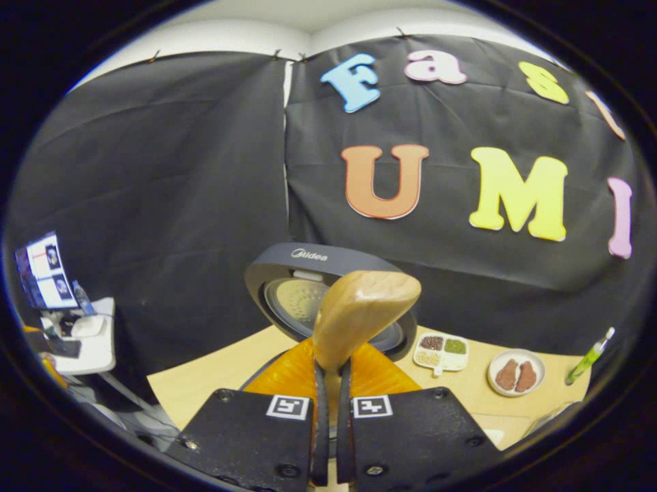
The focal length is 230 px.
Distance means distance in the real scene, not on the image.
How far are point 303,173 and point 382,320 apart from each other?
2.728 ft

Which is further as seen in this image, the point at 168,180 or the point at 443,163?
the point at 168,180

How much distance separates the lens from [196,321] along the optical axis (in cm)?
94.6

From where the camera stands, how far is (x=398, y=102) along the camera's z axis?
59.9 centimetres

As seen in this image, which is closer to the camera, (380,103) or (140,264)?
(380,103)

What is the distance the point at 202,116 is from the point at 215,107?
0.310 feet

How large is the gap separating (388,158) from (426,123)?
21.1cm

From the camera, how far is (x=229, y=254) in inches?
40.93

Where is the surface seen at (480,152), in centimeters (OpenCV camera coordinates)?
(48.8, -34.9, 52.3)

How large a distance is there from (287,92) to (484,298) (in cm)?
124.7

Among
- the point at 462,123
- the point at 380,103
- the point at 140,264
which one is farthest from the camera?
the point at 140,264

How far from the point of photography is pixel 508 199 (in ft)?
1.668

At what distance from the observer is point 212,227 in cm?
97.6

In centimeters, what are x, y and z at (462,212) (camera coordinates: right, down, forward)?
(42.5, -12.2, 59.7)

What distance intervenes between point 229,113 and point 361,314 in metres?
1.216

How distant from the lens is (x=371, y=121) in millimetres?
667

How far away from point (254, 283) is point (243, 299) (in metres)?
1.020

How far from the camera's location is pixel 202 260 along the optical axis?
0.960 m

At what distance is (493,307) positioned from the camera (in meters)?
0.572

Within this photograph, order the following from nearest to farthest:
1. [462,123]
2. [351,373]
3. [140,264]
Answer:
1. [351,373]
2. [462,123]
3. [140,264]

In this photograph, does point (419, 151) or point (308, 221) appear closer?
point (419, 151)

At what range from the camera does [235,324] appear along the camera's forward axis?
1.117 m

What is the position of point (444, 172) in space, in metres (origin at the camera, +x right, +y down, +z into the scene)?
(0.371, -0.270, 0.600)
